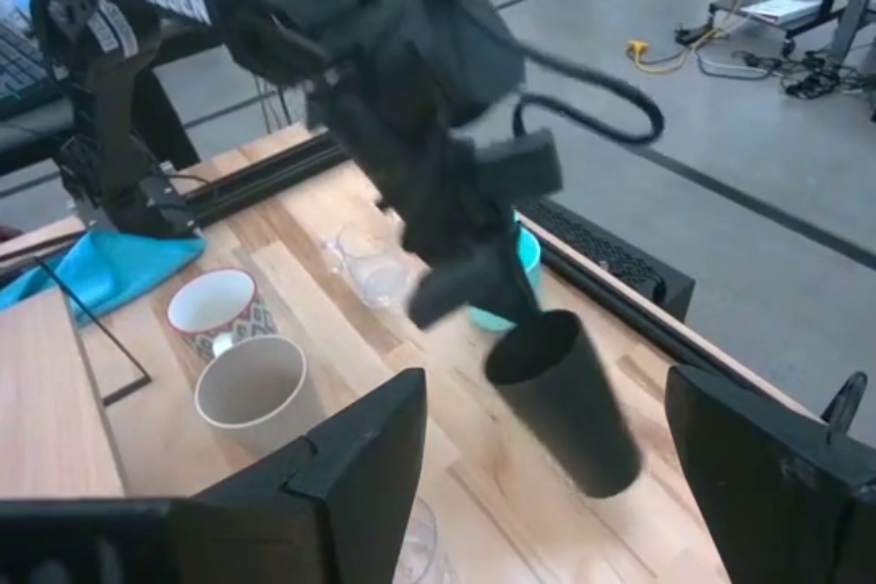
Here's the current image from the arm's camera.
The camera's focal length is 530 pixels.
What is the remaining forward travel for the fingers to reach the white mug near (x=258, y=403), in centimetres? The forward offset of the white mug near (x=258, y=403) from the gripper's fingertips along the gripper's axis is 29.5 centimetres.
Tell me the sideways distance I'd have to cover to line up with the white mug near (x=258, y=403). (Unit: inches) The lateral move that lines the hand up with the white mug near (x=258, y=403) is 8.5 inches left.
